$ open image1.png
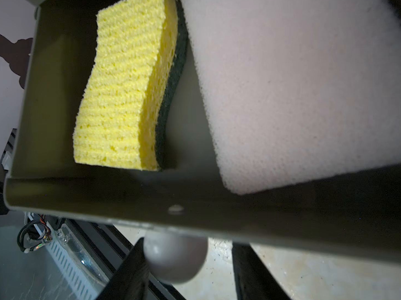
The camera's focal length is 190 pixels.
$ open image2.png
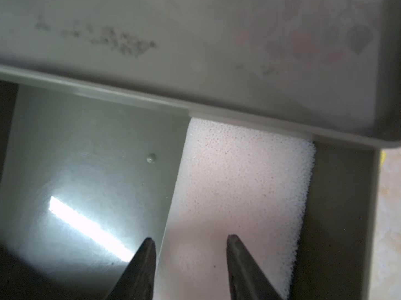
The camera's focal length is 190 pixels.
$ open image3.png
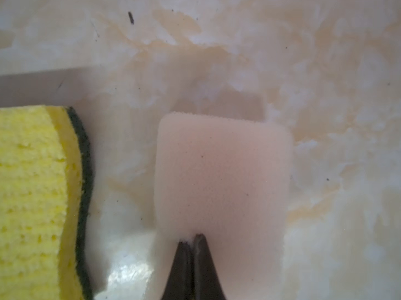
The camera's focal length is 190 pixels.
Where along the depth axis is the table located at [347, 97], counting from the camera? 5.3 inches
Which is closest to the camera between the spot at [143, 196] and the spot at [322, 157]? the spot at [143, 196]
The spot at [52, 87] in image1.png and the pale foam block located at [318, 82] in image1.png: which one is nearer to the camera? the pale foam block located at [318, 82] in image1.png
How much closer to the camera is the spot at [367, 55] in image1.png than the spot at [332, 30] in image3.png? 2.2 inches
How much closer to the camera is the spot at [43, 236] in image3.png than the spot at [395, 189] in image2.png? 8.8 inches
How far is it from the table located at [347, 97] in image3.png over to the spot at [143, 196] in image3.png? 6.1 inches
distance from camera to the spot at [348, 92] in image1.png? 3.0 inches
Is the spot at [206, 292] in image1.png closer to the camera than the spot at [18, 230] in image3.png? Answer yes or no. no
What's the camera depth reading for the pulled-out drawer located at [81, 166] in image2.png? 4.7 inches
